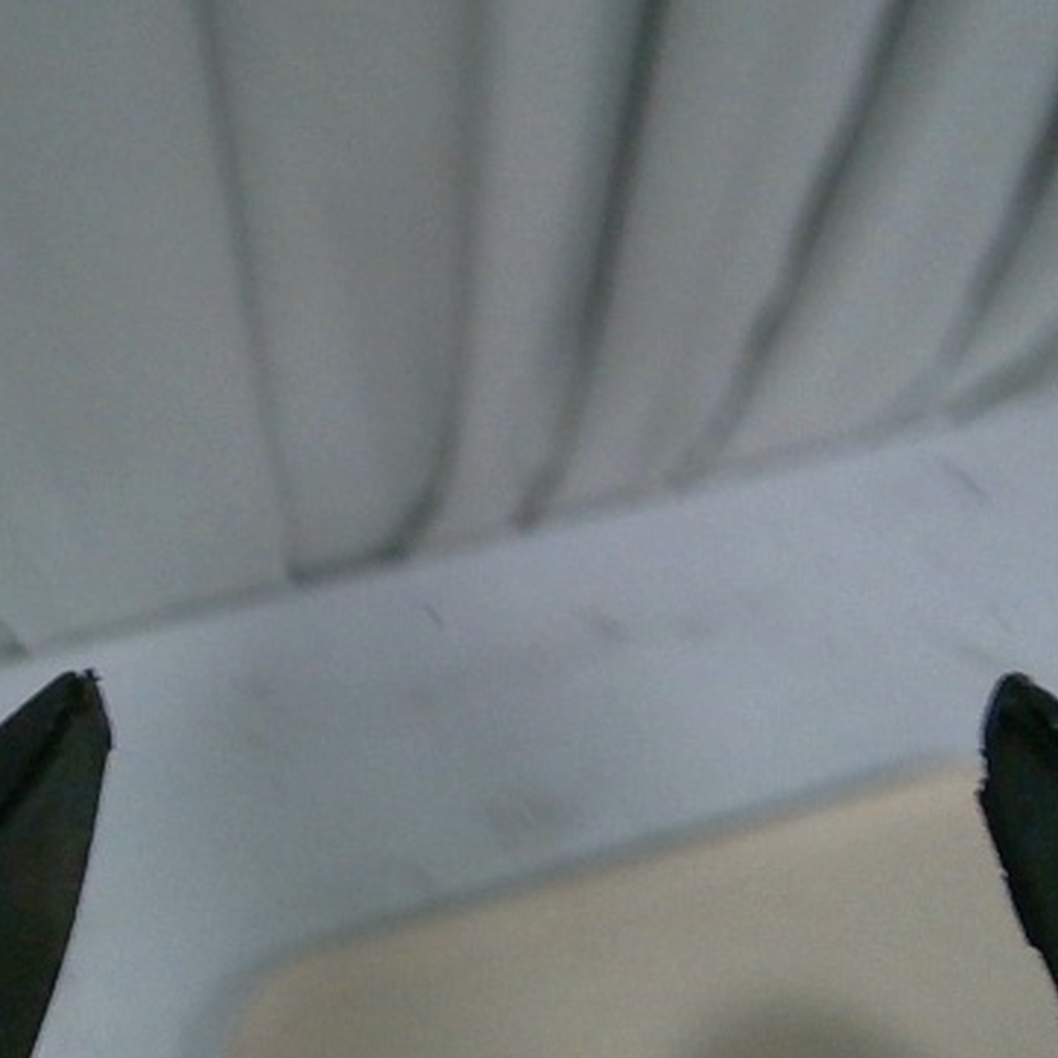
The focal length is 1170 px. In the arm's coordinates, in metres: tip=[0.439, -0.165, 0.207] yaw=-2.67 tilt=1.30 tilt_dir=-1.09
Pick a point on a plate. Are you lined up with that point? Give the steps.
Plate: at (504, 1006)
Spot straight below the gripper: below the picture
Gap right in the picture ≈ 0.020 m
Gap up in the picture ≈ 0.061 m
Picture right, in the arm's axes = (cos(yaw), sin(yaw)) = (cos(-2.67), sin(-2.67)) = (-0.891, -0.454)
Picture up, in the arm's axes = (-sin(yaw), cos(yaw)) = (0.454, -0.891)
Move = gap right × picture right + gap up × picture up = 0.020 × (-0.891, -0.454) + 0.061 × (0.454, -0.891) = (0.010, -0.063) m
New position = tip + move = (0.439, -0.165) + (0.010, -0.063) = (0.449, -0.228) m
Distance to move = √(0.010² + (-0.063)²) = 0.064 m
Lined up (within 0.02 m)? 0.064 ≥ 0.02, so no
